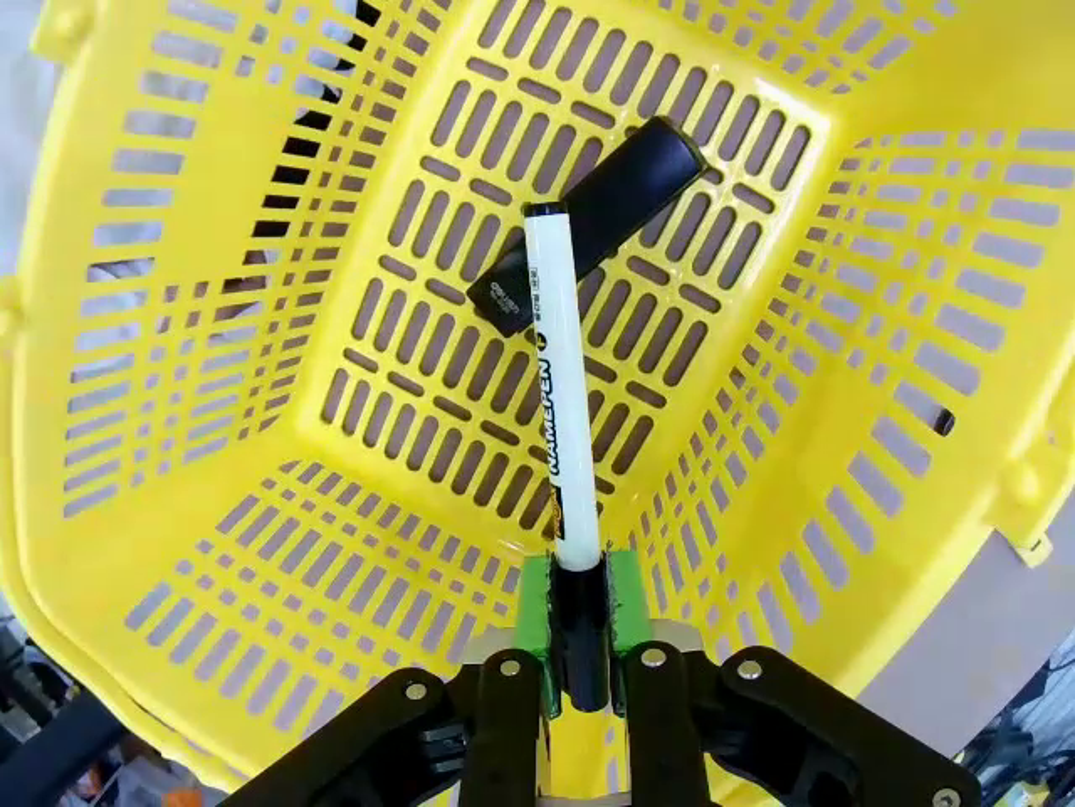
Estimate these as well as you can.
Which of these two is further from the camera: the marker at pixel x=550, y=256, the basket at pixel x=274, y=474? The farther one is the basket.
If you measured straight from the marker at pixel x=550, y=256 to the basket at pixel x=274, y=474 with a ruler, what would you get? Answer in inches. Approximately 9.0 inches.
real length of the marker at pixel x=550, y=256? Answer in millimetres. Approximately 85 millimetres.
